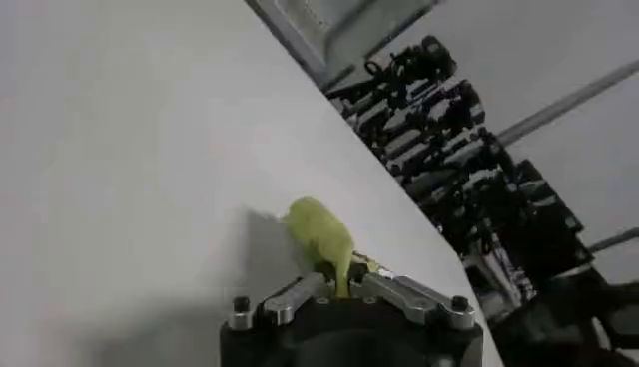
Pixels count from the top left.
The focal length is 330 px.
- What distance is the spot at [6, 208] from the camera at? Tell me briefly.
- Depth: 0.124 metres.
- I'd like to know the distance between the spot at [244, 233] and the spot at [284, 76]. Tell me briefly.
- It comes to 0.305 metres.
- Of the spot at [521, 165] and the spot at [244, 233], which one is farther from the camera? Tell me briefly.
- The spot at [521, 165], I'd say.
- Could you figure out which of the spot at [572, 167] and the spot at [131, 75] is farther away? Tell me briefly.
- That's the spot at [572, 167].
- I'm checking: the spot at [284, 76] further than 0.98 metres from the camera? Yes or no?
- no
